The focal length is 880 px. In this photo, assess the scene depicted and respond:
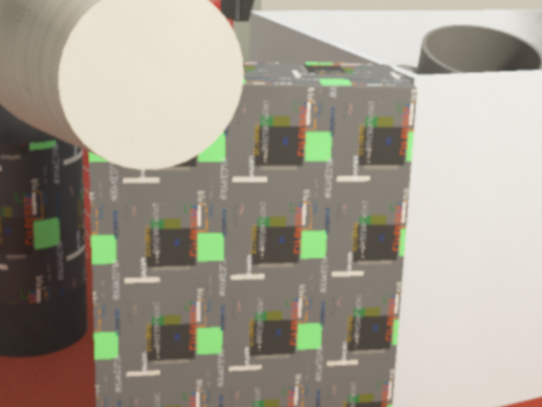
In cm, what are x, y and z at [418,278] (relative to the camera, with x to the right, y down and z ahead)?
(8.6, 4.4, 51.0)

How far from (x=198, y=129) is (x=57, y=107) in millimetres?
43

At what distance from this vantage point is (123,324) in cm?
45.2

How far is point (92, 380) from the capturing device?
0.595 meters

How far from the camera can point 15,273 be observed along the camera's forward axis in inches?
23.65

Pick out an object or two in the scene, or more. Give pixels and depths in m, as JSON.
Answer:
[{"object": "box", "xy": [256, 289], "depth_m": 0.453}, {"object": "bottle", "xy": [19, 200], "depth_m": 0.584}, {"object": "cup", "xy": [107, 48], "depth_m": 0.264}]

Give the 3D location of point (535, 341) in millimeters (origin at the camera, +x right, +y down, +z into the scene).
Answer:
(171, 89, 562)

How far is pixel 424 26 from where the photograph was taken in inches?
29.46

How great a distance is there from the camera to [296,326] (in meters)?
0.463

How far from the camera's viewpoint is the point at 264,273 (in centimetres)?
45.1

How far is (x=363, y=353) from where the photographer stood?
47.3 cm

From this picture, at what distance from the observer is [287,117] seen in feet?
1.393
